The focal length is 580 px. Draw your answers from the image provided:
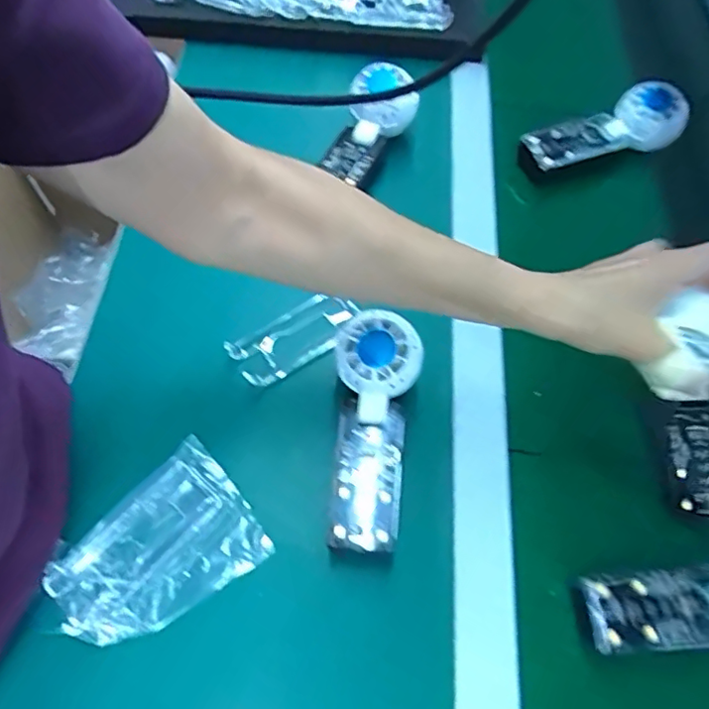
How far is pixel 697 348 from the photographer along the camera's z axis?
34.5 cm

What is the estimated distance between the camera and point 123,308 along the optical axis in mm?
555

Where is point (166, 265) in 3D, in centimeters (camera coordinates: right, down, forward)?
(-17.4, -8.2, 53.1)

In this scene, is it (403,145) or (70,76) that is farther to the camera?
(403,145)

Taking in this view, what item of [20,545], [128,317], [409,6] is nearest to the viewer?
[20,545]

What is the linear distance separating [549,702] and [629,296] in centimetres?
28.2

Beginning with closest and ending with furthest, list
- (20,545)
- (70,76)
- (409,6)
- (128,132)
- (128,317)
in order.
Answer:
(70,76), (128,132), (20,545), (128,317), (409,6)

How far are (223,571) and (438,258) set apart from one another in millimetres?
245

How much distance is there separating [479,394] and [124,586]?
0.283 m

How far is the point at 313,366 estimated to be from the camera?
0.480 metres

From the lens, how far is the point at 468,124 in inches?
24.33

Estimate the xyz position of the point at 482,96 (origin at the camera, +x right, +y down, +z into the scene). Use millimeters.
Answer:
(140, -283, 630)

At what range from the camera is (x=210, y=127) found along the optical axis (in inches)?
11.09

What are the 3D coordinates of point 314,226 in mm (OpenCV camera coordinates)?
(-22, -70, 316)

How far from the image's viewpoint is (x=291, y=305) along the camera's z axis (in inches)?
19.74

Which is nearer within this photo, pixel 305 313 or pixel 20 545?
pixel 20 545

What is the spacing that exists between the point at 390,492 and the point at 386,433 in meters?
0.043

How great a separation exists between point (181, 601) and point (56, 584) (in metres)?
0.077

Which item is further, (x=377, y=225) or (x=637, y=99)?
(x=637, y=99)

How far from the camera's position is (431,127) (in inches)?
23.65

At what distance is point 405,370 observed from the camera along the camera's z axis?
1.345 feet

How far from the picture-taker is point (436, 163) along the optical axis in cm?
57.8

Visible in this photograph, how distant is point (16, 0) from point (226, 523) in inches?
12.40
